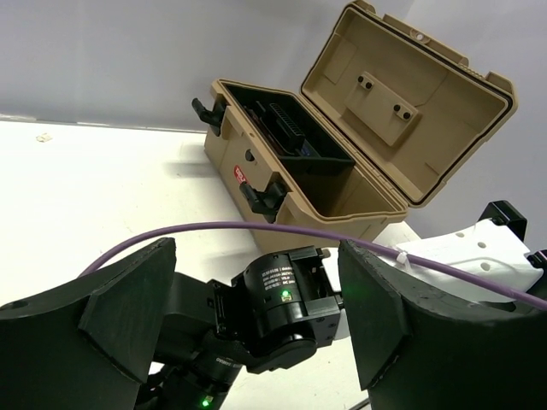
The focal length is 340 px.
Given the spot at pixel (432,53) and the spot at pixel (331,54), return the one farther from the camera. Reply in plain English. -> That would be the spot at pixel (331,54).
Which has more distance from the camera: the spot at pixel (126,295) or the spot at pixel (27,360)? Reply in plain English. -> That's the spot at pixel (126,295).
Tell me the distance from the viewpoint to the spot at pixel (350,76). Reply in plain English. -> 75.5 centimeters, roughly.
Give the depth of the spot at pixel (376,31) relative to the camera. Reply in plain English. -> Around 68.9 centimeters.
